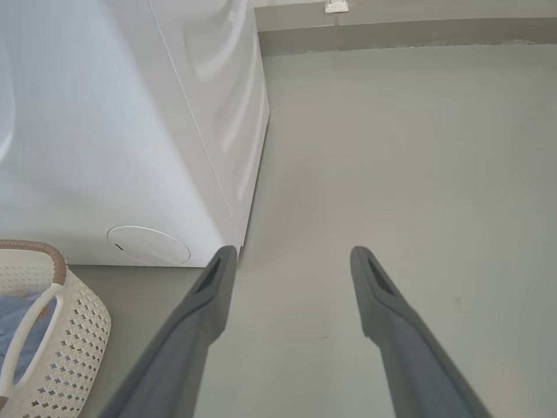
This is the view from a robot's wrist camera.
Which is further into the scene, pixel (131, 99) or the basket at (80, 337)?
basket at (80, 337)
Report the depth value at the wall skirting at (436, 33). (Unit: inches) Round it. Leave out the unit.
30
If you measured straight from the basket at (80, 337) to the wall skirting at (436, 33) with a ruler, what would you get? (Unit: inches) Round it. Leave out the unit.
39
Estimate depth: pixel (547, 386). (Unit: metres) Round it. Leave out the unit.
0.30
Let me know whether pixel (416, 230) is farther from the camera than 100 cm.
No.
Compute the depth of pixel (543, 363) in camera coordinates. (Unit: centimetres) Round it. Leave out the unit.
31
